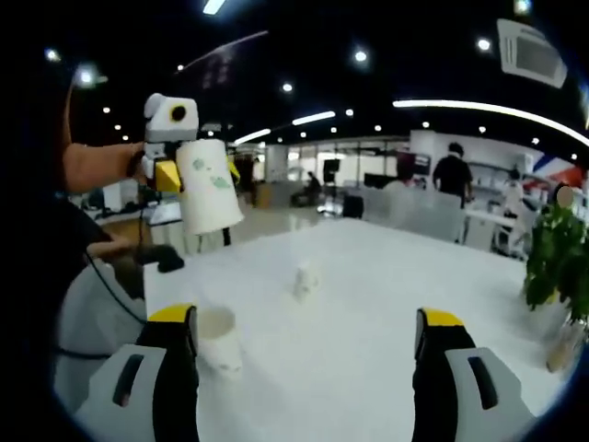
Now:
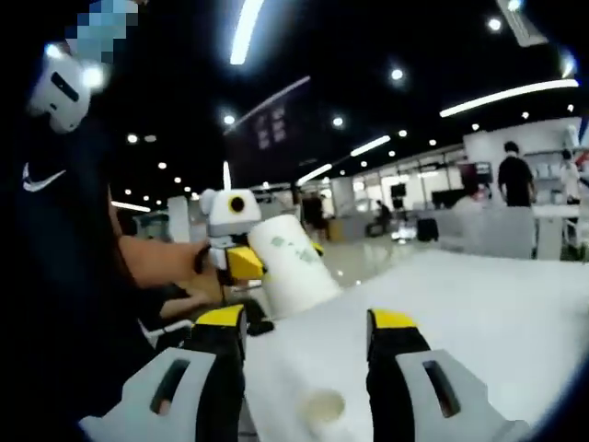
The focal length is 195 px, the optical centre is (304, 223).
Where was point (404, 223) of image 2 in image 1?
[332, 198]
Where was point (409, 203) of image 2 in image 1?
[341, 179]
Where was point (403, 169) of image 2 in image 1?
[341, 148]
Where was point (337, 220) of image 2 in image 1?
[265, 185]
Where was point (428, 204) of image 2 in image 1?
[359, 184]
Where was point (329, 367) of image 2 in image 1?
[233, 301]
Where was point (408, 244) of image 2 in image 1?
[332, 218]
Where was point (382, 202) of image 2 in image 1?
[313, 174]
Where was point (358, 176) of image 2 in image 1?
[295, 146]
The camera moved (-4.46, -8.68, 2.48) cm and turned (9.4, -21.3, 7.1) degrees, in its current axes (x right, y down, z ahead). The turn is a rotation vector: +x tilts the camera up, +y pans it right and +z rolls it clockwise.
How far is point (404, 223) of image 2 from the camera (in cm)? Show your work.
Same point in image 1: (332, 198)
Lens distortion: too large to triangulate
Depth by eye ≈ 530.4 cm
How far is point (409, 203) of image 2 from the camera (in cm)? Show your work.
Same point in image 1: (341, 179)
Lens distortion: too large to triangulate
Depth by eye ≈ 518.4 cm
